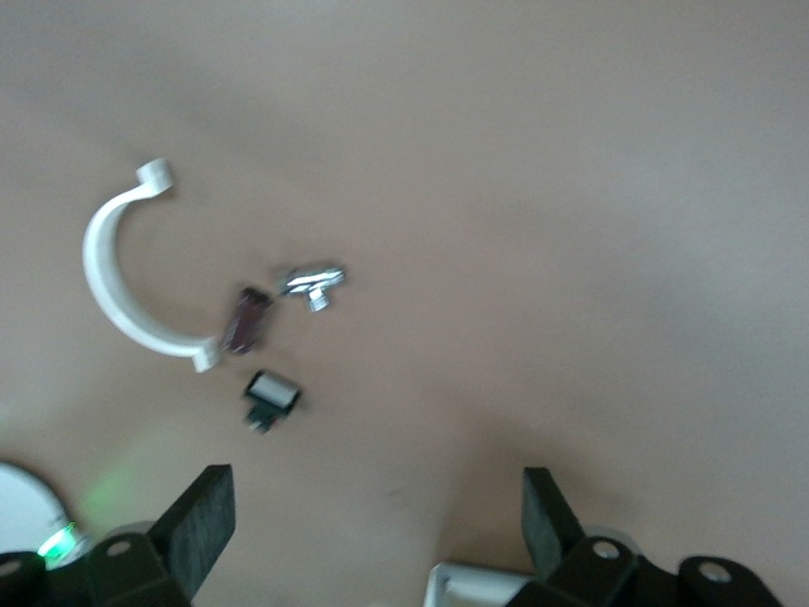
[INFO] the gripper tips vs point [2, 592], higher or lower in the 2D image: higher
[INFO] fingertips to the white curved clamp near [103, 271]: 41.7 cm
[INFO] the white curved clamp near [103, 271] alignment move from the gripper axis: left: 27.9 cm and up: 7.2 cm
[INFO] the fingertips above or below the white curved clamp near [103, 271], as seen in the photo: below
